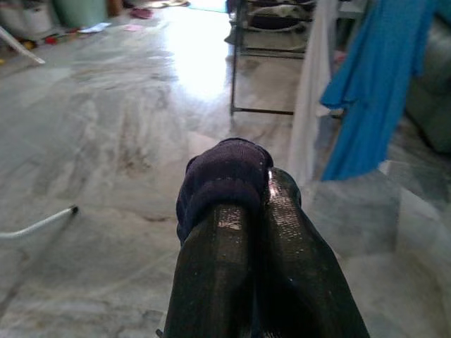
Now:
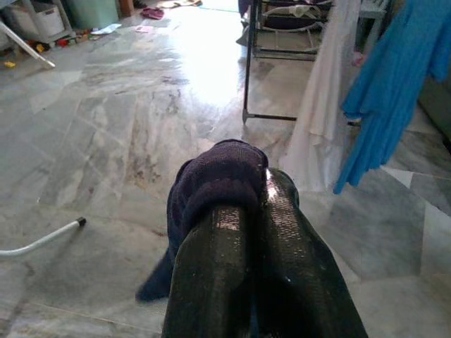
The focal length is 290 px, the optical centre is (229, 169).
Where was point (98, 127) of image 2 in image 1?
[88, 121]
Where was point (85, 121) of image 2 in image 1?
[76, 115]
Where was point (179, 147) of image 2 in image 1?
[169, 139]
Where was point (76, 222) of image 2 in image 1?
[69, 210]
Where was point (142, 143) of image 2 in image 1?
[133, 136]
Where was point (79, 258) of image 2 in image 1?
[73, 244]
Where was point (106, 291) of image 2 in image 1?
[100, 273]
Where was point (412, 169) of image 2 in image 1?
[389, 158]
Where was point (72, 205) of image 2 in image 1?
[64, 194]
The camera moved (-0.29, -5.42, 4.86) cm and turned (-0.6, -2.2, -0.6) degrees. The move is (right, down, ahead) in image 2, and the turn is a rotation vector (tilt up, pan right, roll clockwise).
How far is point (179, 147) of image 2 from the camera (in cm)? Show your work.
Match in image 1: (169, 139)
Lens distortion: small
Without the rotation = (169, 139) rotated by (0.6, 2.2, 0.6) degrees = (181, 136)
Disparity in y = 136 - 147 = -11 px
Pixels from centre = 136 - 169 = -33 px
Depth = (focal length · move down - pixels from centre · move ahead) / disparity = (290 · (-5.42) - (-33) · 4.86) / (-11) = (-1571.8 - (-160.38)) / (-11) = -1411.42 / (-11) = 128.3 cm
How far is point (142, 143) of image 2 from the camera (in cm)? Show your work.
Match in image 1: (133, 136)
Lens distortion: small
Without the rotation = (133, 136) rotated by (0.6, 2.2, 0.6) degrees = (145, 132)
Disparity in y = 132 - 143 = -11 px
Pixels from centre = 132 - 169 = -37 px
Depth = (focal length · move down - pixels from centre · move ahead) / disparity = (290 · (-5.42) - (-37) · 4.86) / (-11) = (-1571.8 - (-179.82)) / (-11) = -1391.98 / (-11) = 126.5 cm
